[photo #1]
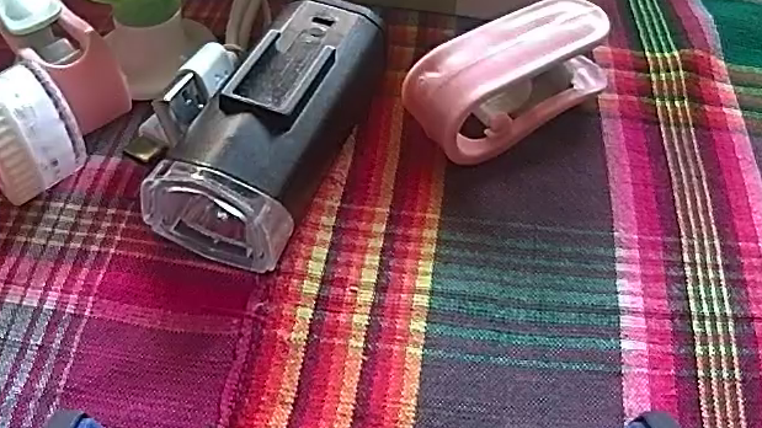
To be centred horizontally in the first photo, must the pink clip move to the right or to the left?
Left.
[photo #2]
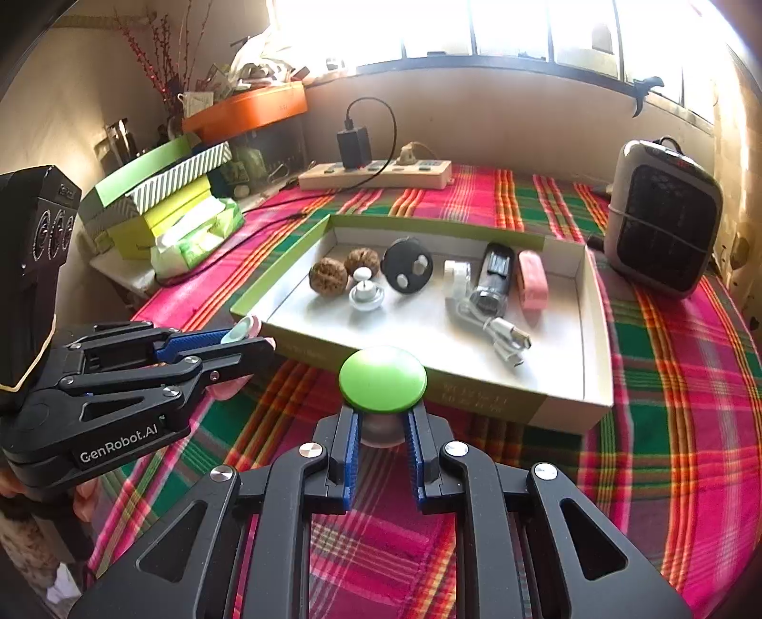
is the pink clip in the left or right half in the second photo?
Right.
